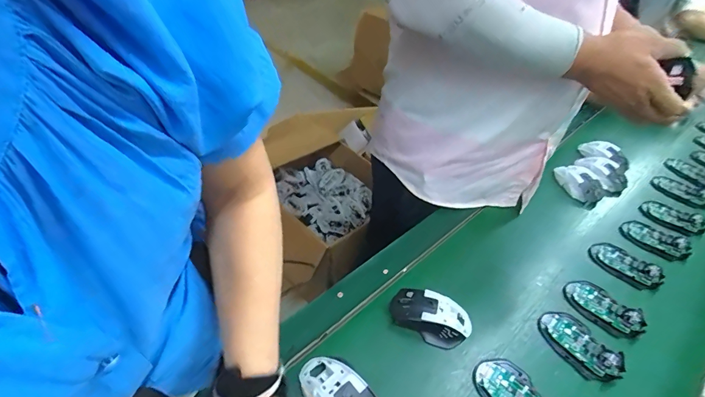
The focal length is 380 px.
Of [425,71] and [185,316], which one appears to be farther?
[425,71]

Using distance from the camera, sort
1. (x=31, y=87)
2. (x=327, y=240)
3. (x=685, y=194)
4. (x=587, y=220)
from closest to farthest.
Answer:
1. (x=31, y=87)
2. (x=587, y=220)
3. (x=685, y=194)
4. (x=327, y=240)

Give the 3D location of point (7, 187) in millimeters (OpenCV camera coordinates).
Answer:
(-141, -5, 156)

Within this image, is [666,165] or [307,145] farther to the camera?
[307,145]

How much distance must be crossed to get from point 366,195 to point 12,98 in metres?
1.22

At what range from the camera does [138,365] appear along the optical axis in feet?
0.81

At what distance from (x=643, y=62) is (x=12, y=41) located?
0.61 m

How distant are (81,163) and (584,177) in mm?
898

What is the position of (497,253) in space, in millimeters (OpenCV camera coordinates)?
(304, 115, 800)

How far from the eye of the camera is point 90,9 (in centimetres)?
15.5

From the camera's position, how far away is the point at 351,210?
4.333 ft

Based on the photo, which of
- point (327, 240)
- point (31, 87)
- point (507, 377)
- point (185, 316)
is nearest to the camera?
point (31, 87)

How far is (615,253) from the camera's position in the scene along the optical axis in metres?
0.69

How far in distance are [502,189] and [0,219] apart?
2.393ft

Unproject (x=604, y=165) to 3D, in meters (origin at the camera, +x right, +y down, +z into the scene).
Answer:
(0.570, -0.074, 0.865)

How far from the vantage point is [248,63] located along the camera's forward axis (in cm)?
22.9

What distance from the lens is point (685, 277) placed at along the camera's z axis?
67.8cm

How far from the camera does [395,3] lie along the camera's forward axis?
50.8 cm

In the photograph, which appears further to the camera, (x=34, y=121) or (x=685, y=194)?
(x=685, y=194)

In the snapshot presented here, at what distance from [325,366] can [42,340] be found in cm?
35.8

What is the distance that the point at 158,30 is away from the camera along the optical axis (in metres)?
0.17

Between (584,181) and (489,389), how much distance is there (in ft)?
1.75

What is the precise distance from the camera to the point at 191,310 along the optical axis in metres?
0.34
